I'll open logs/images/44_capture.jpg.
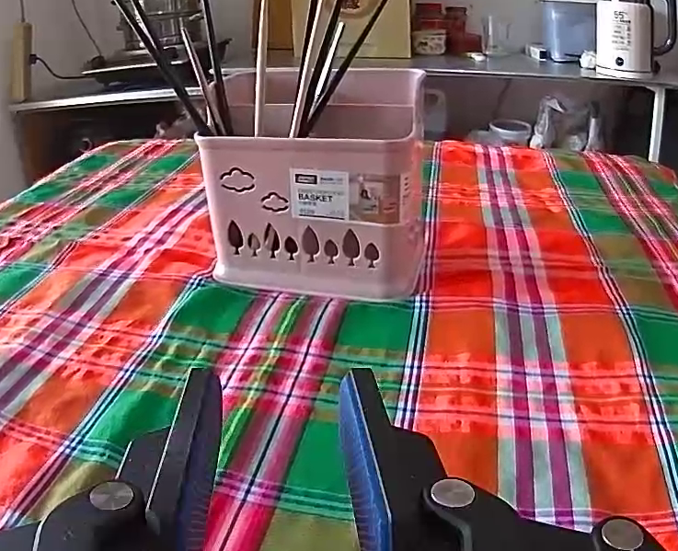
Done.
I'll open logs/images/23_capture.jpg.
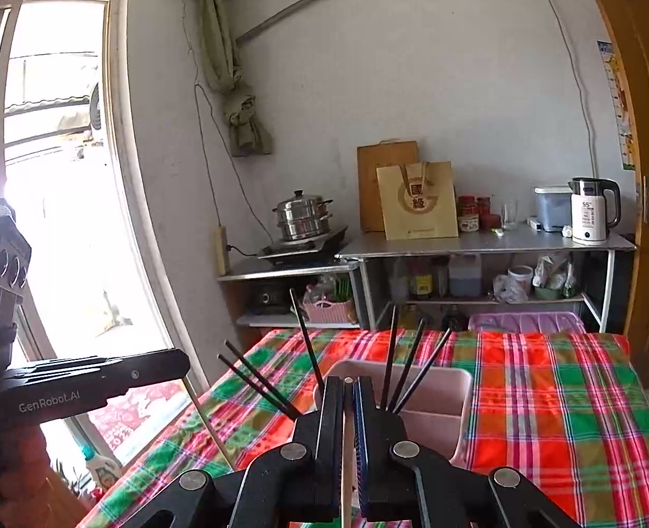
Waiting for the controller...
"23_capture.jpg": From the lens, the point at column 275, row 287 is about 162.9 centimeters away.
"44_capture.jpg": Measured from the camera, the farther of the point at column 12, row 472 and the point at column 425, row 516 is the point at column 12, row 472.
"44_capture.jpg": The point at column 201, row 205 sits 53.9 centimeters from the camera.
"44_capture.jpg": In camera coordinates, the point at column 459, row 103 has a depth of 163.4 centimeters.
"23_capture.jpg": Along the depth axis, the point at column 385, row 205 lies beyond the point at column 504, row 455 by 104.9 centimeters.
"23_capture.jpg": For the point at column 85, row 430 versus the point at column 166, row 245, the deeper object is the point at column 166, row 245.
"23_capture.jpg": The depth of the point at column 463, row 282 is 142.5 centimeters.
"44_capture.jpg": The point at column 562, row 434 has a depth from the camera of 26.1 centimeters.
